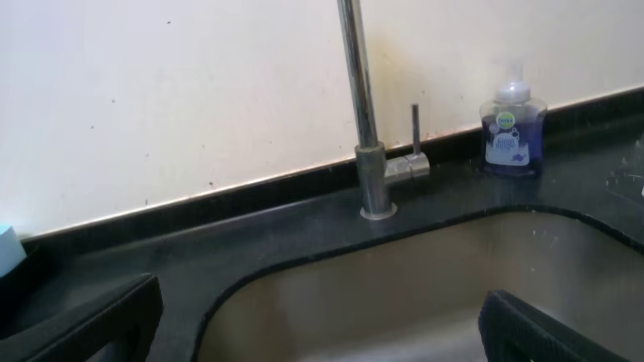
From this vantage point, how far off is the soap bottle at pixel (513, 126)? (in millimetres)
410 millimetres

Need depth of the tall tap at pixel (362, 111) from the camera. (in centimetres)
36.8 centimetres

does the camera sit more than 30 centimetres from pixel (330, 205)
yes

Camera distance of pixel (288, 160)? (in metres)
0.482 metres

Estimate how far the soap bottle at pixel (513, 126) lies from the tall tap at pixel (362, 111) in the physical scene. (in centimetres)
19.9 centimetres

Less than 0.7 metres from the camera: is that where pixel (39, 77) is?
yes

